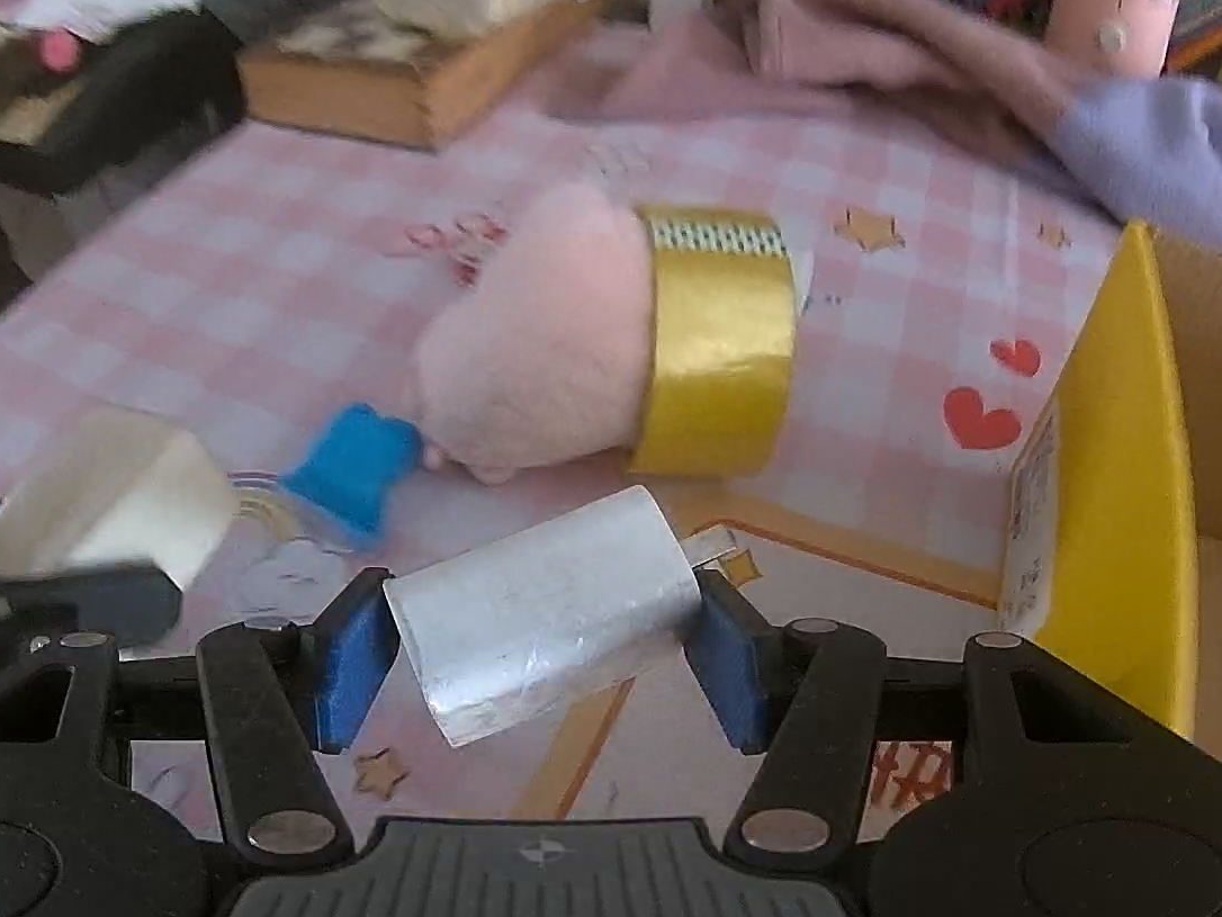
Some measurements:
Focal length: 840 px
Okay, and how long is the gold tape roll at (724, 286)?
Answer: Around 8.3 centimeters.
Find the distance between the pink plush toy at (530, 372) and the camera.
Answer: Around 25.2 centimeters.
Along the viewing direction, how far away is the white charger block at (124, 490)?
Answer: Around 15.9 centimeters.
How far is the gold tape roll at (724, 286) from me, looking through this camera?
Answer: Around 24.1 centimeters.
